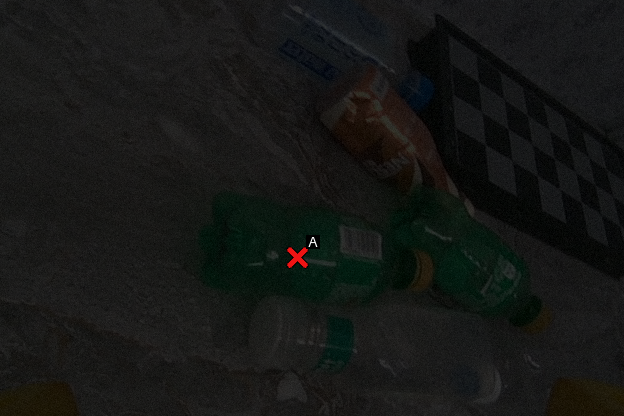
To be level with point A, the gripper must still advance 16.0 cm.
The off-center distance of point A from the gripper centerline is 0.6 cm left.
